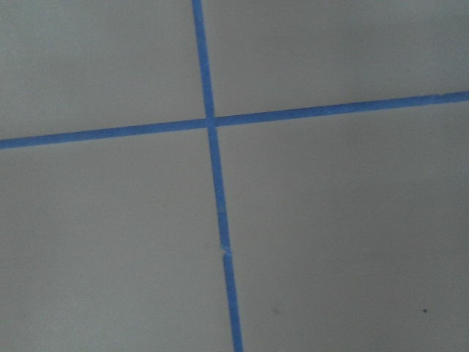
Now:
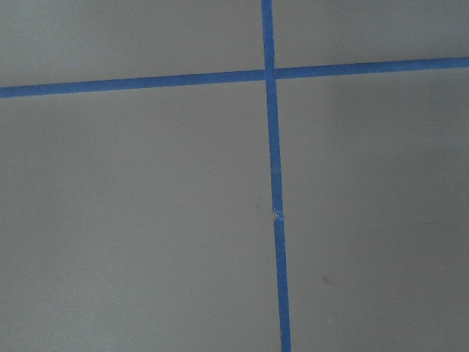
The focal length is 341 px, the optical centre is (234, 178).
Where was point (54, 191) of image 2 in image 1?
[17, 238]
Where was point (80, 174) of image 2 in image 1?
[40, 222]
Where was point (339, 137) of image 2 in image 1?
[278, 177]
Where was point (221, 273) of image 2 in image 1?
[175, 308]
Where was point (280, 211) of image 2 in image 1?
[228, 247]
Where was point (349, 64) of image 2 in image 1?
[283, 110]
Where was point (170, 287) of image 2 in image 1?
[128, 323]
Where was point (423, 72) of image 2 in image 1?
[352, 114]
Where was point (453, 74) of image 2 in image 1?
[381, 114]
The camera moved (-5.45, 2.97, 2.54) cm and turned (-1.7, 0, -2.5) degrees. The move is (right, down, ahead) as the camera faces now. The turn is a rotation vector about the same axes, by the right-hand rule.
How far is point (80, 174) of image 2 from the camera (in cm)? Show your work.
Same point in image 1: (40, 222)
Lens distortion: small
Without the rotation = (40, 222) rotated by (1.7, 0, 2.5) degrees = (39, 203)
Parallax in x = 39 - 80 = -41 px
Pixels from centre = 39 - 234 = -195 px
Depth = (focal length * move right - pixels from centre * move ahead) / parallax = (341 * (-5.45) - (-195) * 2.54) / (-41) = (-1858.45 - (-495.3)) / (-41) = -1363.15 / (-41) = 33.2 cm
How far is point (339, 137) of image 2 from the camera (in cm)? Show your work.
Same point in image 1: (278, 177)
Lens distortion: small
Without the rotation = (278, 177) rotated by (1.7, 0, 2.5) degrees = (278, 169)
Parallax in x = 278 - 339 = -61 px
Pixels from centre = 278 - 234 = 44 px
Depth = (focal length * move right - pixels from centre * move ahead) / parallax = (341 * (-5.45) - 44 * 2.54) / (-61) = (-1858.45 - 111.76) / (-61) = -1970.21 / (-61) = 32.3 cm
